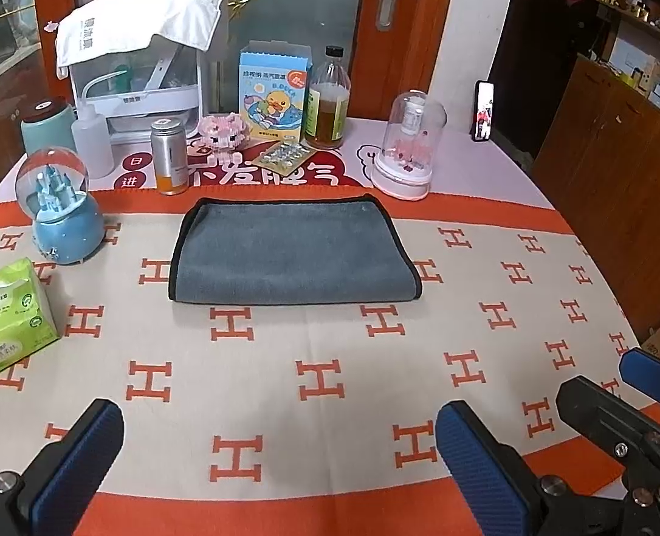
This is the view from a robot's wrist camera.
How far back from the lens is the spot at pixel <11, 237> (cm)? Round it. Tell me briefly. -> About 42 cm from the camera.
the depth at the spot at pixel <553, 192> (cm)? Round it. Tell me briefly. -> It's roughly 205 cm from the lens.
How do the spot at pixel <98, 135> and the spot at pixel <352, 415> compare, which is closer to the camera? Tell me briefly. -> The spot at pixel <352, 415> is nearer.
